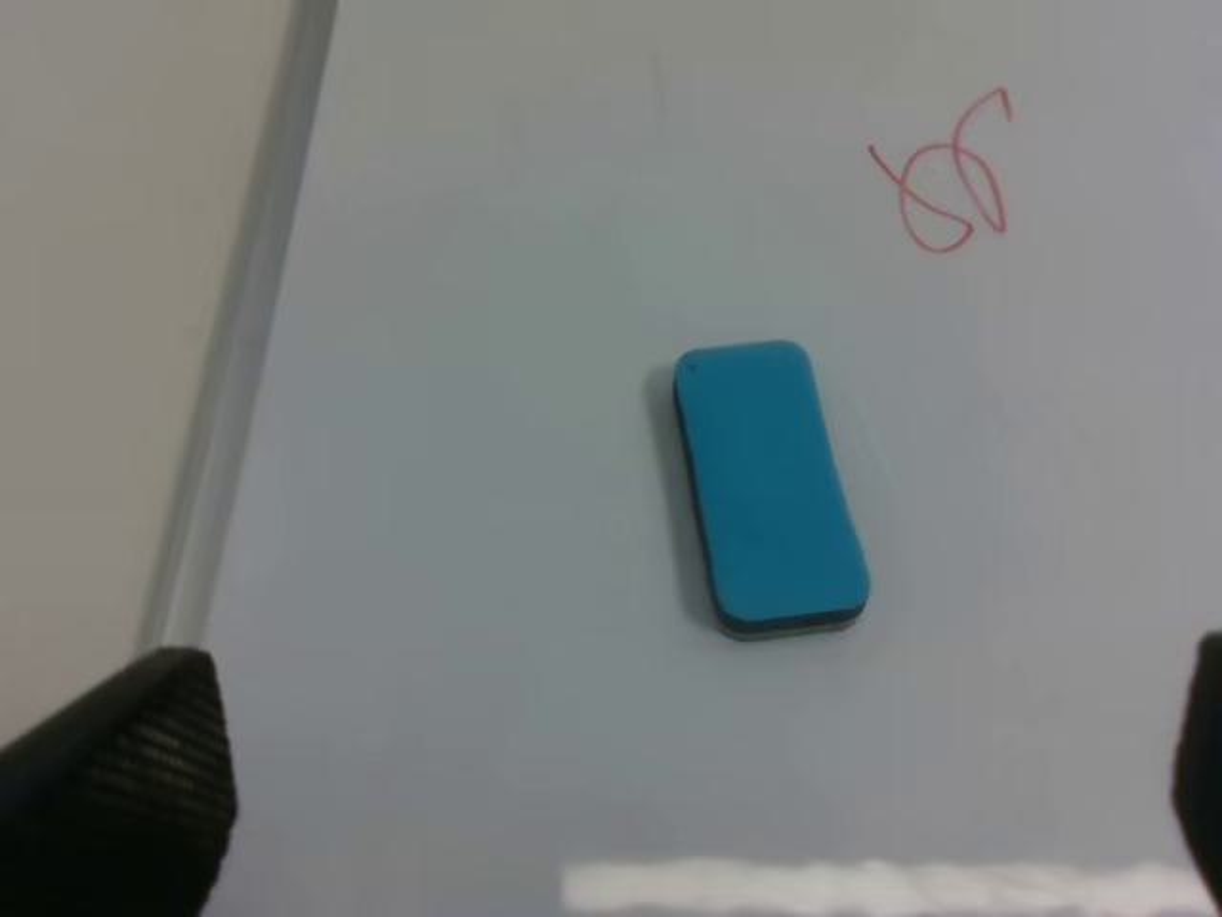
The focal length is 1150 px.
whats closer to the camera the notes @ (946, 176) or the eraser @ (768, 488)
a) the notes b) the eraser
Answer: b) the eraser
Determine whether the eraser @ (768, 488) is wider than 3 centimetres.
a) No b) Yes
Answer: b) Yes
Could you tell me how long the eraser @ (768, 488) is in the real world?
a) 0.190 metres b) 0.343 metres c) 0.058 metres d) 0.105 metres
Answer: d) 0.105 metres
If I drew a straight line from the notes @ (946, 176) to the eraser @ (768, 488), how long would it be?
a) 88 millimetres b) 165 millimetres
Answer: b) 165 millimetres
